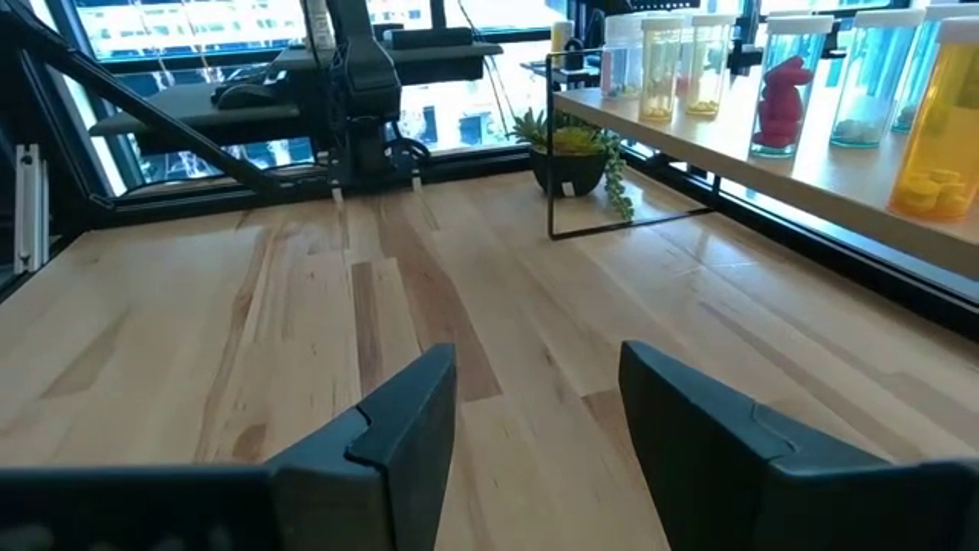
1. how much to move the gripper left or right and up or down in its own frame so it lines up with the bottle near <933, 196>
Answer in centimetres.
right by 13.8, up by 2.2
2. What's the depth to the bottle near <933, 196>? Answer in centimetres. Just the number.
16.9
